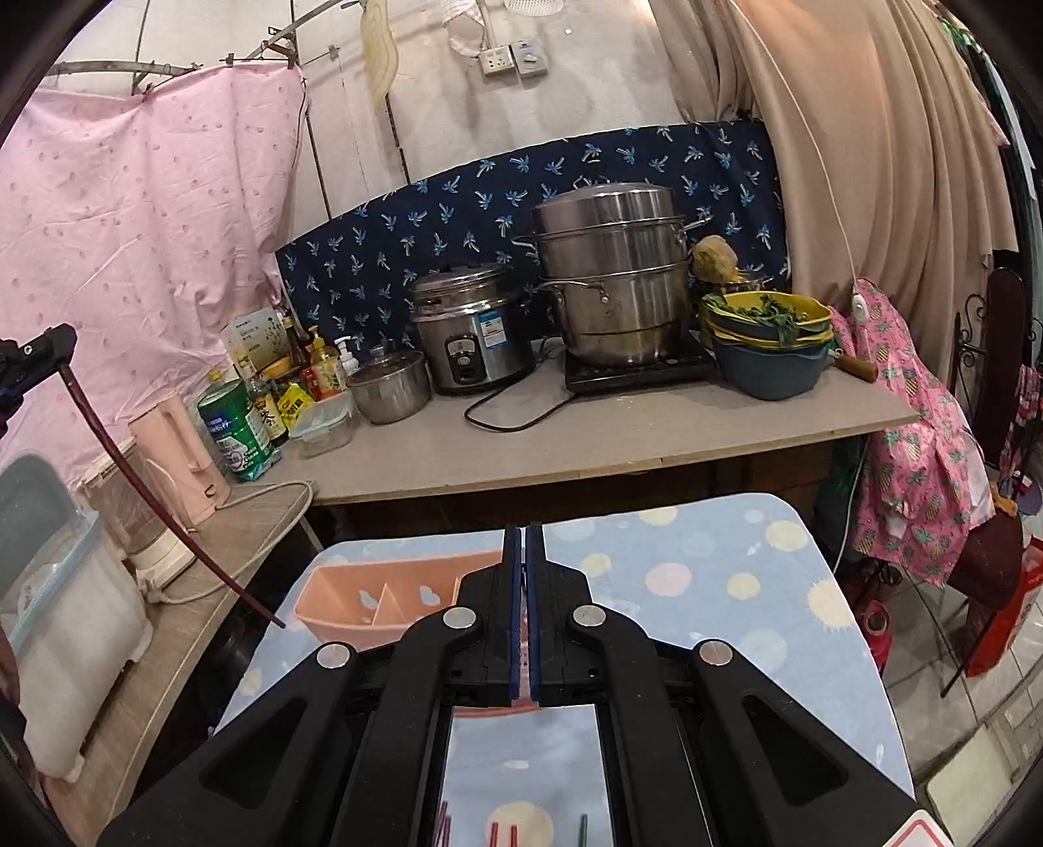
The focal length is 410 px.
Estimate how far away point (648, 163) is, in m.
0.796
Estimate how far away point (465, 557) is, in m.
0.283
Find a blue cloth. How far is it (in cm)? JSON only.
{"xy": [349, 275], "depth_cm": 102.9}
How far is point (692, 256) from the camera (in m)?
0.718
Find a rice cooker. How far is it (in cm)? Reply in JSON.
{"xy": [476, 345], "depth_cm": 79.5}
